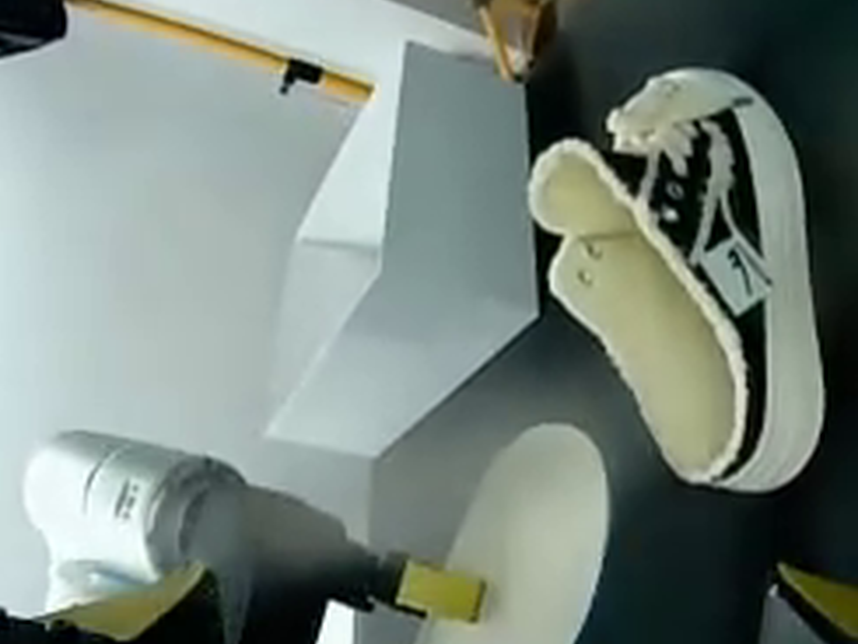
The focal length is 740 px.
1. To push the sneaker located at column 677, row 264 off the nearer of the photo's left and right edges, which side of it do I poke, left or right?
left
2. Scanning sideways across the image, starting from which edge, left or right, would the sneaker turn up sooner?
right
